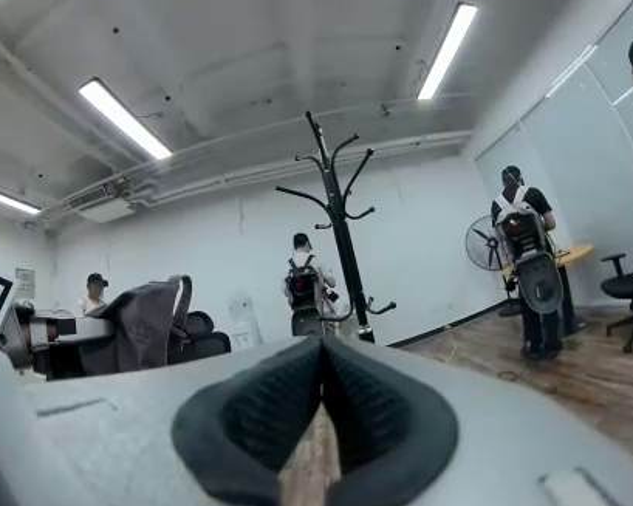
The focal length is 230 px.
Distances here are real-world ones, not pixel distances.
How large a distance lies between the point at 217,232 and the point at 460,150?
173.56 inches

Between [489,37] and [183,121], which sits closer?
[489,37]

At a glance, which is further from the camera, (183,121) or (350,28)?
(183,121)

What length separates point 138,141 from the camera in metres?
1.933

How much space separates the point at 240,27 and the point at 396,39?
6.708 feet

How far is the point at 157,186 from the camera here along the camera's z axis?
3.152m

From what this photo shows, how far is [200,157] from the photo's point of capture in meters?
3.205

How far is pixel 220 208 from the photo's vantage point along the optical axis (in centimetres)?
356.3

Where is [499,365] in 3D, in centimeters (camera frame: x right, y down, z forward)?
(161.9, 107.4, 171.4)

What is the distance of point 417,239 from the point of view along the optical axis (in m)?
3.386

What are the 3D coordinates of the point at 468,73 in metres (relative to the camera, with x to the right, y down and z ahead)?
(2.239, -2.562, 2.422)

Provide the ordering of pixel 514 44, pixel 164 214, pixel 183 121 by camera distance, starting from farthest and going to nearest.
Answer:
pixel 164 214 > pixel 183 121 > pixel 514 44

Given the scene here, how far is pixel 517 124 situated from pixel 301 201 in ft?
10.912

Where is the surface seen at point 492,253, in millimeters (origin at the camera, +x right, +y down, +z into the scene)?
(2569, 68, 2934)

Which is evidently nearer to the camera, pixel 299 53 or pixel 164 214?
pixel 299 53

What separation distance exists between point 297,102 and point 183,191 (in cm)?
224.8

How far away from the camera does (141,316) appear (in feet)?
0.838

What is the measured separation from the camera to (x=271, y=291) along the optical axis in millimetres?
3365

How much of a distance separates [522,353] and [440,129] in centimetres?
343.0

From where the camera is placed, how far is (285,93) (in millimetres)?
2974

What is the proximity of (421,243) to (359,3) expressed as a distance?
3.319m

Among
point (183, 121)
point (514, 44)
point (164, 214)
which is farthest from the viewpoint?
point (164, 214)

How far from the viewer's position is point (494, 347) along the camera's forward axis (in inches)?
82.77
